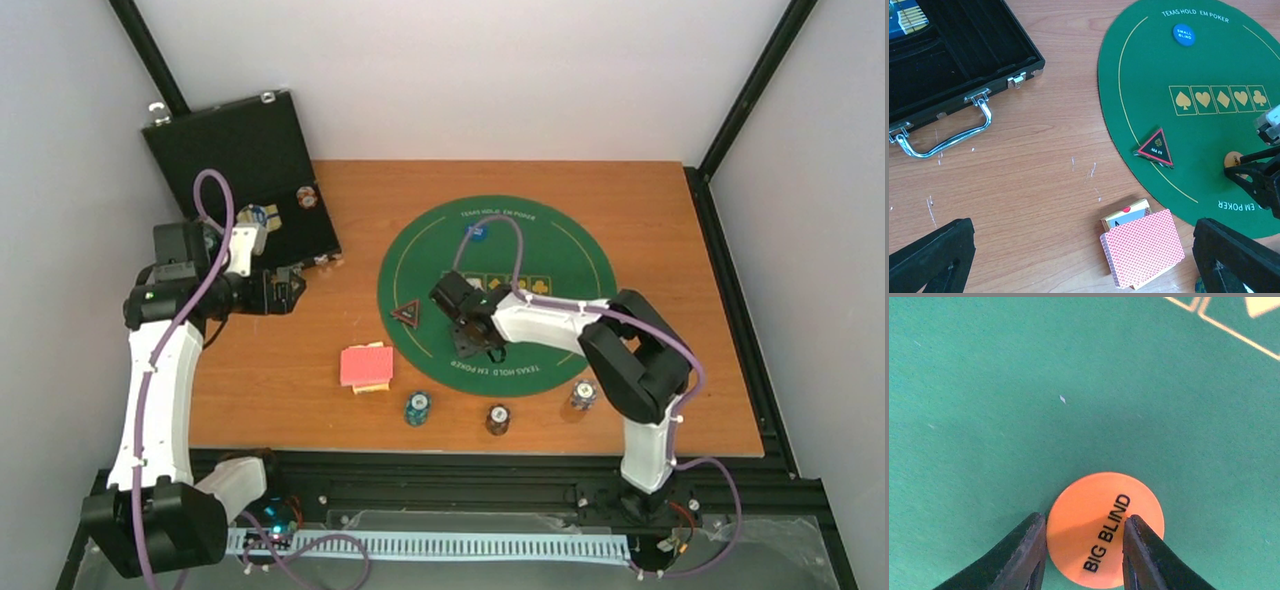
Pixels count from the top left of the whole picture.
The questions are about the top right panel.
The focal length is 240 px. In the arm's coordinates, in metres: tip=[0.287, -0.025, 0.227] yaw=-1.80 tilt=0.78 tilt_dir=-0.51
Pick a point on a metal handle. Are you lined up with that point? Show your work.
Metal handle: at (954, 140)
Spot straight below the gripper: (1037, 226)
Offset right in the picture ≈ -0.105 m
Offset up in the picture ≈ 0.099 m
Picture right, in the arm's axes = (cos(yaw), sin(yaw)) = (cos(-1.80), sin(-1.80)) = (-0.227, -0.974)
Picture up, in the arm's axes = (-sin(yaw), cos(yaw)) = (0.974, -0.227)
Move = offset right × picture right + offset up × picture up = -0.105 × (-0.227, -0.974) + 0.099 × (0.974, -0.227) = (0.120, 0.080) m
New position = tip + move = (0.287, -0.025) + (0.120, 0.080) = (0.407, 0.055) m
Length of the move = √(0.120² + 0.080²) = 0.144 m
Lined up (within 0.02 m)? 0.144 ≥ 0.02, so no
